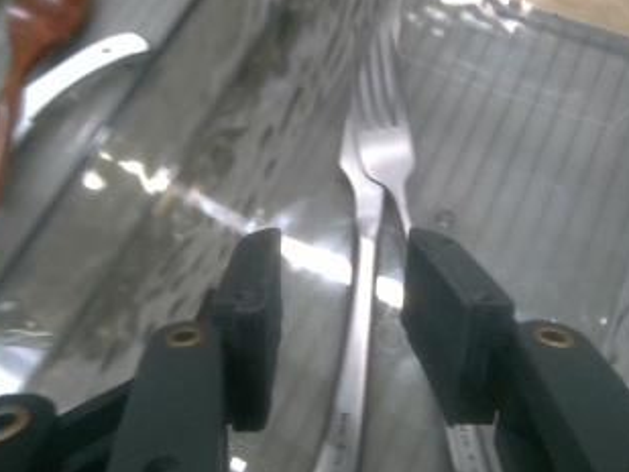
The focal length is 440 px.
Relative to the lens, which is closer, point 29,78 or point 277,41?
point 277,41

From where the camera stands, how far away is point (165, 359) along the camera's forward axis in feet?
0.214

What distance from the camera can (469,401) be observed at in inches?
2.97

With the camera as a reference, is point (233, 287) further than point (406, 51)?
No

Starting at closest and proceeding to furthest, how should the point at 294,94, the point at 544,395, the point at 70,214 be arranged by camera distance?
1. the point at 544,395
2. the point at 70,214
3. the point at 294,94

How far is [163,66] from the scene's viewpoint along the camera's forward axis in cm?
13.8

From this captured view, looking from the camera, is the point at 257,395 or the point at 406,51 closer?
the point at 257,395

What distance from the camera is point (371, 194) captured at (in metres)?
0.193

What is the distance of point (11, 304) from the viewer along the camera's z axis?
12.1cm

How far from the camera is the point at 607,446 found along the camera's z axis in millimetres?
48

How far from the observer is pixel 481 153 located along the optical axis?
0.661ft

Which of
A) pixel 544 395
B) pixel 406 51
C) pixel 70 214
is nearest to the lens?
pixel 544 395

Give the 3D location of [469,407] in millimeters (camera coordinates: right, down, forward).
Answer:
(26, 29, 76)

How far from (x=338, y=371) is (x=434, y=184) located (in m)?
0.091

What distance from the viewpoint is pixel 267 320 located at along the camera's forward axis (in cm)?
7.5

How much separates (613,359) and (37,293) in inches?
7.80

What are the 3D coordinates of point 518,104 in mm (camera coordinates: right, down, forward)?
(95, -61, 208)

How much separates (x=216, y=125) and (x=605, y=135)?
172 mm

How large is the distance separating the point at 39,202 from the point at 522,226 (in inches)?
8.67

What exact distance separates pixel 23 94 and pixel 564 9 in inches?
10.47

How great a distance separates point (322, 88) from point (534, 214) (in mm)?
111

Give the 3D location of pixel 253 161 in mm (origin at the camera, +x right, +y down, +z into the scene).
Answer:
(-27, -32, 191)

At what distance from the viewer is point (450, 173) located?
0.199 m
